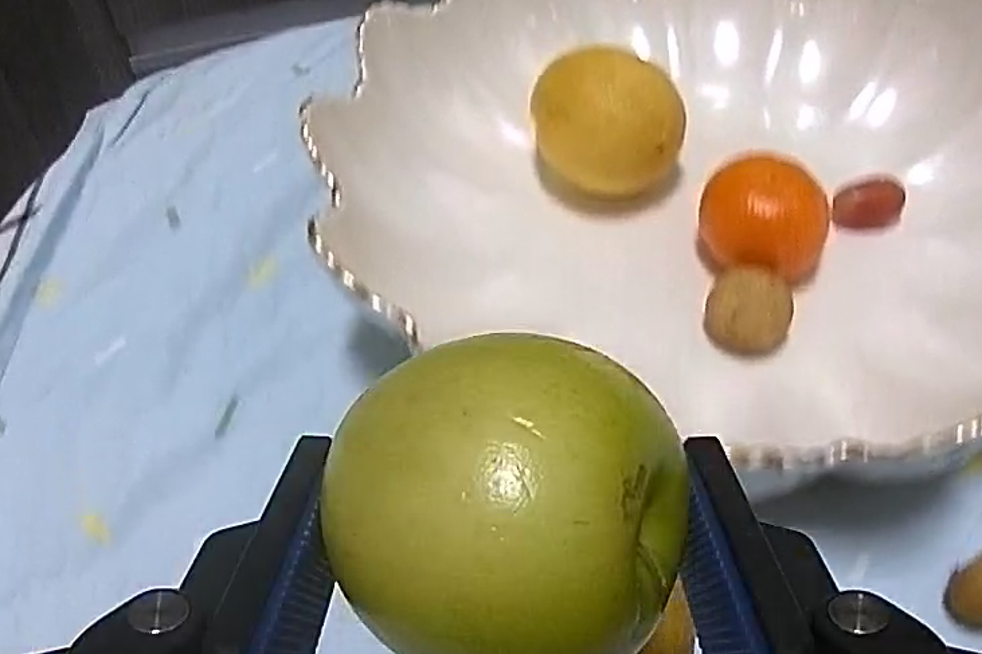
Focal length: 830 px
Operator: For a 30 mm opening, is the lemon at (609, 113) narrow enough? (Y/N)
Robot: N
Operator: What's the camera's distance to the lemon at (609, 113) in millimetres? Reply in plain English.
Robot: About 280 mm from the camera.
